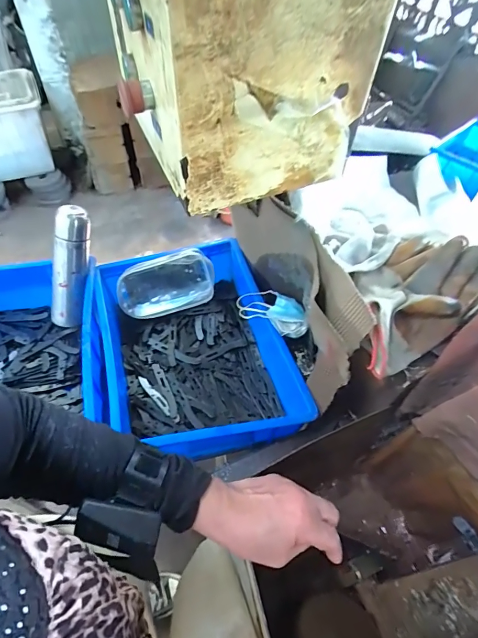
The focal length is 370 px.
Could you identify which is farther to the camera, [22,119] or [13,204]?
[13,204]

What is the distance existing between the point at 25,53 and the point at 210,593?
263.5 cm

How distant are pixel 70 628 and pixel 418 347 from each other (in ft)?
1.385

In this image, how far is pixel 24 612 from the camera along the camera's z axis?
0.538 ft

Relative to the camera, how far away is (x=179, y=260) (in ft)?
2.362

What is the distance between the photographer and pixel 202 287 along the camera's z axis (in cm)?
74.8

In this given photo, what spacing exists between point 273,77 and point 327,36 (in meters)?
0.054

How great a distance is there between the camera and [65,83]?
6.221 ft

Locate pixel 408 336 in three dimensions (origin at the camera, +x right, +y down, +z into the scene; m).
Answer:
(0.202, 0.022, 0.454)

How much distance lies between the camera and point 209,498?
335 mm

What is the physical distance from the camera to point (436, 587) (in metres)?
0.398

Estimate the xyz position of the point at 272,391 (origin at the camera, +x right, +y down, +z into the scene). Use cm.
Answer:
(5.9, 13.3, 66.6)

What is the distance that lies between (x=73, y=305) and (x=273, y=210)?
425mm

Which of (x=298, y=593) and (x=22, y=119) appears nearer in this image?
(x=298, y=593)

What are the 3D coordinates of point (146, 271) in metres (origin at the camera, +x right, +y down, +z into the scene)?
(-0.187, -0.095, 0.721)

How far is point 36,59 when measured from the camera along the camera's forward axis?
1818 mm

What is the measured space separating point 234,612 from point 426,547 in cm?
29.7

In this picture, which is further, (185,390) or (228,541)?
(185,390)

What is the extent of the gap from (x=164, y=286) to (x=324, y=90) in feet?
1.551

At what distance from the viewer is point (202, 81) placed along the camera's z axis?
300 mm

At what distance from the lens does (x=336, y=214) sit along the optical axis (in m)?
0.611

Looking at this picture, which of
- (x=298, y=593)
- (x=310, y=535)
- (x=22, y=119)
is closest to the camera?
(x=310, y=535)

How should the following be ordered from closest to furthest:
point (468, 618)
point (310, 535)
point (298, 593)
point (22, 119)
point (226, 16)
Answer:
point (226, 16) → point (310, 535) → point (468, 618) → point (298, 593) → point (22, 119)
